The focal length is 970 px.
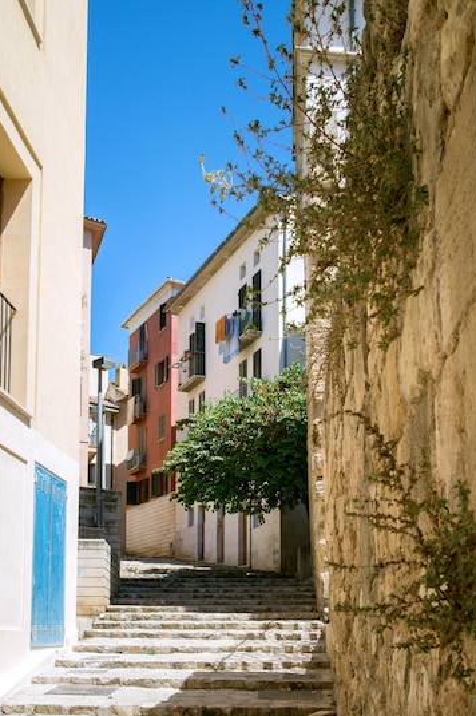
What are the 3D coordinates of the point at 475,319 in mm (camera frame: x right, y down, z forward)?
(591, -97, 2422)

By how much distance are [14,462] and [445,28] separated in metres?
8.25

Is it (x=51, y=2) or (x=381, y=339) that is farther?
(x=51, y=2)

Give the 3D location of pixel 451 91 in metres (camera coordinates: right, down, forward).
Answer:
(0.61, -0.76, 2.79)

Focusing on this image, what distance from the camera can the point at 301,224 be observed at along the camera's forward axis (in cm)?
381

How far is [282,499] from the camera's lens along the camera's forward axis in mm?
24105

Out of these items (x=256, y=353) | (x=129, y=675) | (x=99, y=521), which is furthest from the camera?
(x=256, y=353)

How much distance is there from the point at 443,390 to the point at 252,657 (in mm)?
9920

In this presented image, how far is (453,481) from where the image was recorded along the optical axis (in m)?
2.61

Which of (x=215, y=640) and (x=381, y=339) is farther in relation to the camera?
(x=215, y=640)

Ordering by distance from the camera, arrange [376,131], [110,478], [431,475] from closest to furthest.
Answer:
[431,475] → [376,131] → [110,478]

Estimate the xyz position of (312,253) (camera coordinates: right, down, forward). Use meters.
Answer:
(0.31, -0.43, 4.01)

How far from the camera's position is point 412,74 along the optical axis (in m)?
3.42

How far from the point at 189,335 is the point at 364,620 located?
3483cm

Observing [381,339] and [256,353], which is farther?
[256,353]

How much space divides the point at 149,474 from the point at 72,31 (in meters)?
30.2

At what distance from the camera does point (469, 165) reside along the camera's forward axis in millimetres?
2524

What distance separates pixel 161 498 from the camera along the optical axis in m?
40.6

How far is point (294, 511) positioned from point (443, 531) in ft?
82.9

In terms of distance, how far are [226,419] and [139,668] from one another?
44.9 feet

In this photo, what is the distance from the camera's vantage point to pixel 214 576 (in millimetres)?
22595

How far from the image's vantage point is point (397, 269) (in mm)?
3436

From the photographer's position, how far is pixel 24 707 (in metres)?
9.43
